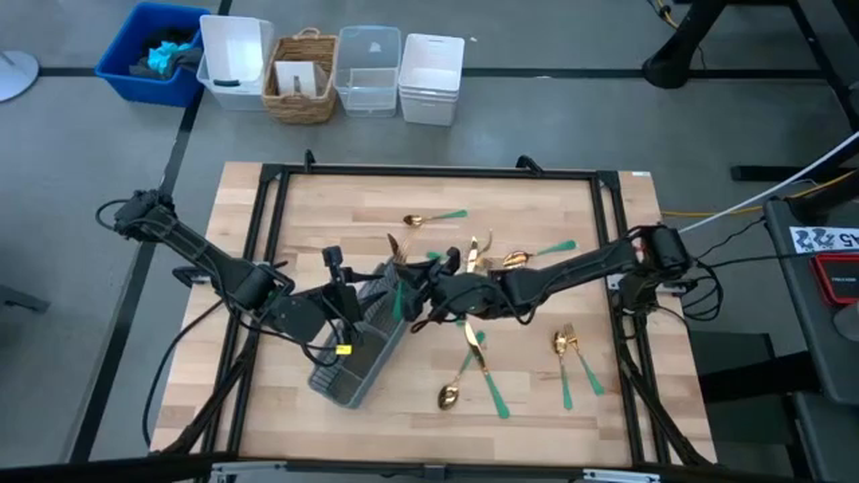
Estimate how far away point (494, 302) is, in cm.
72.2
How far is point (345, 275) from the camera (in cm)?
75.2
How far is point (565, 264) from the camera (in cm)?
70.9
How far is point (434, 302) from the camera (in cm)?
80.4
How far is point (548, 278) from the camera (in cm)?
71.9
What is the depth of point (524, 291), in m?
0.73
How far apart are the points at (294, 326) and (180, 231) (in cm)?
24.6
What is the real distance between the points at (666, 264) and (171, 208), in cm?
81.7
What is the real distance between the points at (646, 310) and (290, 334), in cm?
73.1
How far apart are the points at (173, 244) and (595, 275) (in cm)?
66.4
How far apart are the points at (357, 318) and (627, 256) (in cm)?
45.5
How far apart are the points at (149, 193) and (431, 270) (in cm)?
51.2
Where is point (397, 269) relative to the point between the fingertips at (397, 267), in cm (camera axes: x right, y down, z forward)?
0.1, 0.2, -1.1
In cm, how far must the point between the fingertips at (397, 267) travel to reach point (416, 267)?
4.5
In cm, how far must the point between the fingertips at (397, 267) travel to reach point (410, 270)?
4.6
